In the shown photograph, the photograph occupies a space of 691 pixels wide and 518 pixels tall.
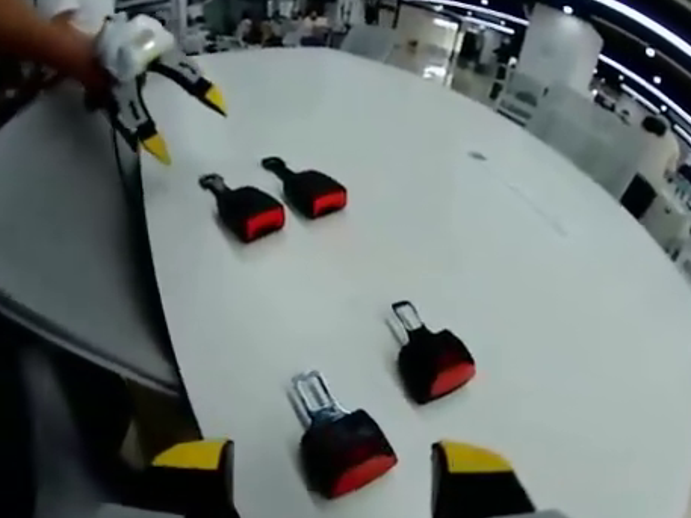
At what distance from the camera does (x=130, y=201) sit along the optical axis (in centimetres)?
36.7

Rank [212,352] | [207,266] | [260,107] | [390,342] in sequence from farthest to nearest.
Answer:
[260,107], [207,266], [390,342], [212,352]

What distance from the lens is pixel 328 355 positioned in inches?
9.34

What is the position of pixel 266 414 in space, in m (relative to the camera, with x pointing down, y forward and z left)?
(0.106, 0.195, 0.053)

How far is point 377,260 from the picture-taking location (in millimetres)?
321

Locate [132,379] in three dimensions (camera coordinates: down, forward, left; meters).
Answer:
(0.077, 0.169, 0.143)

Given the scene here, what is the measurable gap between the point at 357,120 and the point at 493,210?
1.122 feet

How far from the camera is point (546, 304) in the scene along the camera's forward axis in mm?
325

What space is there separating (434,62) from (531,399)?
19.077ft

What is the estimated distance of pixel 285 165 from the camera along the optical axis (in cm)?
42.9

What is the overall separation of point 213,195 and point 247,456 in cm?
30.2

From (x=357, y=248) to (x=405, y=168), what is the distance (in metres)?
0.225

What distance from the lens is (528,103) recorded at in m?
2.576

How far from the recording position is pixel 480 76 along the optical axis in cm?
421.2

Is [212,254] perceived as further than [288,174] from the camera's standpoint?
No

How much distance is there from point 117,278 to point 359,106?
2.155 feet

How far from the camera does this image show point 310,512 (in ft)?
0.497

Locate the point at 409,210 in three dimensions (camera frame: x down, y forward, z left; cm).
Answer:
(-6.2, 39.9, -8.1)

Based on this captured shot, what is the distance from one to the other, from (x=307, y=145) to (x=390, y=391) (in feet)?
1.337

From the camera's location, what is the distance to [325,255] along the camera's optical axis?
1.032 feet

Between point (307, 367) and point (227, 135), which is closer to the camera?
point (307, 367)

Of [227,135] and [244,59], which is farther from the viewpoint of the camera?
[244,59]

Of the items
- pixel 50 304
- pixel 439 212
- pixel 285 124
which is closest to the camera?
pixel 50 304
